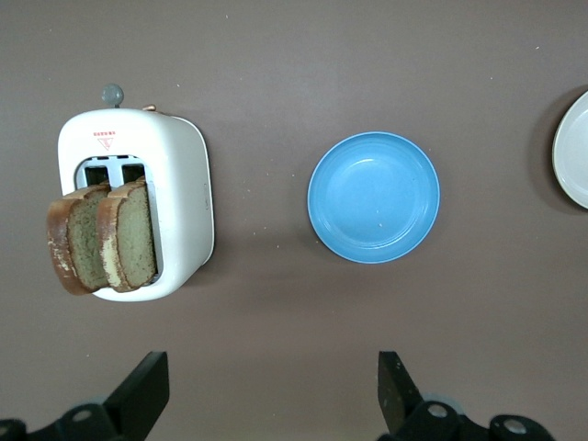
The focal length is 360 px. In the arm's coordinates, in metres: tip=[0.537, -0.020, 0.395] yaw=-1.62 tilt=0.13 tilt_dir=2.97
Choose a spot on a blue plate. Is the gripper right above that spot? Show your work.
Blue plate: at (374, 184)
Going straight down, the gripper lands at: (294, 208)
Error right in the image ≈ 0.123 m
Error up in the image ≈ 0.036 m
Image right, in the arm's axes = (cos(yaw), sin(yaw)) = (cos(-1.62), sin(-1.62)) = (-0.049, -0.999)
Image up, in the arm's axes = (-sin(yaw), cos(yaw)) = (0.999, -0.049)
Move = error right × image right + error up × image up = 0.123 × (-0.049, -0.999) + 0.036 × (0.999, -0.049) = (0.030, -0.125) m
Target = tip + move = (0.537, -0.020) + (0.030, -0.125) = (0.567, -0.145) m
Length of the move = √(0.030² + (-0.125)²) = 0.129 m
Lined up (within 0.02 m)? 0.129 ≥ 0.02, so no
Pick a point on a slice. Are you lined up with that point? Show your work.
Slice: at (72, 239)
Going straight down, the gripper lands at: (294, 208)
Error right in the image ≈ -0.205 m
Error up in the image ≈ 0.014 m (as if seen from straight overhead; perspective puts the point's pixel below the landing spot)
Image right, in the arm's axes = (cos(yaw), sin(yaw)) = (cos(-1.62), sin(-1.62)) = (-0.049, -0.999)
Image up, in the arm's axes = (-sin(yaw), cos(yaw)) = (0.999, -0.049)
Move = error right × image right + error up × image up = -0.205 × (-0.049, -0.999) + 0.014 × (0.999, -0.049) = (0.024, 0.204) m
Target = tip + move = (0.537, -0.020) + (0.024, 0.204) = (0.561, 0.184) m
Length of the move = √(0.024² + 0.204²) = 0.205 m
Lined up (within 0.02 m)? 0.205 ≥ 0.02, so no
